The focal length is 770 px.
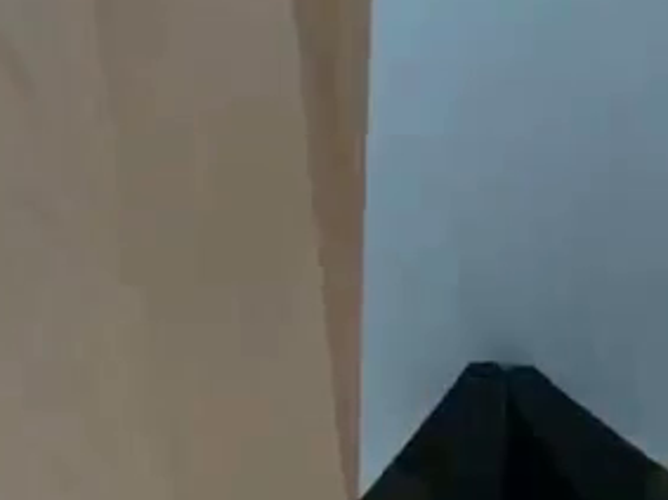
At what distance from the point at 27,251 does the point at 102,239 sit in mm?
19

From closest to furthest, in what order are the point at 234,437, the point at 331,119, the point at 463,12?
1. the point at 463,12
2. the point at 331,119
3. the point at 234,437

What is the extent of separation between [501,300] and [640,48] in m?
0.037

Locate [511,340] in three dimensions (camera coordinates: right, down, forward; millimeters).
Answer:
(24, 12, 102)

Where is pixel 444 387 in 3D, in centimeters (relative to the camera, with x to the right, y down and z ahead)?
(1.6, 1.9, 10.6)

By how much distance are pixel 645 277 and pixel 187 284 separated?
96 millimetres

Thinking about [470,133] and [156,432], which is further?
[156,432]

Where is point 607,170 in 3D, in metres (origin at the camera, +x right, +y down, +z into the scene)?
(0.035, -0.010, 0.095)

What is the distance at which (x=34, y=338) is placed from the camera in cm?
17.7

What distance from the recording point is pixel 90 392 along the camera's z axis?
176mm

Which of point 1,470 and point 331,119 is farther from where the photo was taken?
point 1,470

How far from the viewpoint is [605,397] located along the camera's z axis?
10.1 centimetres

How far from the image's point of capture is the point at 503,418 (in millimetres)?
82

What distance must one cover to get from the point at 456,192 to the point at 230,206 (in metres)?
0.064

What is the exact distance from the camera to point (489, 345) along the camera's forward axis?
0.103m

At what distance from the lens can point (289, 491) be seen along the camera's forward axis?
0.168 m

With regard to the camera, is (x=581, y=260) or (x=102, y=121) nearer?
(x=581, y=260)

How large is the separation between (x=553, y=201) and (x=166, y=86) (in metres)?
0.084

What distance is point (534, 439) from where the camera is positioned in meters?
0.077

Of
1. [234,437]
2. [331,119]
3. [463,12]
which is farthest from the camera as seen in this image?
[234,437]

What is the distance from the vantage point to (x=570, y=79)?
3.69 inches

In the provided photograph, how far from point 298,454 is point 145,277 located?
49mm

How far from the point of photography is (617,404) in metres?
0.101
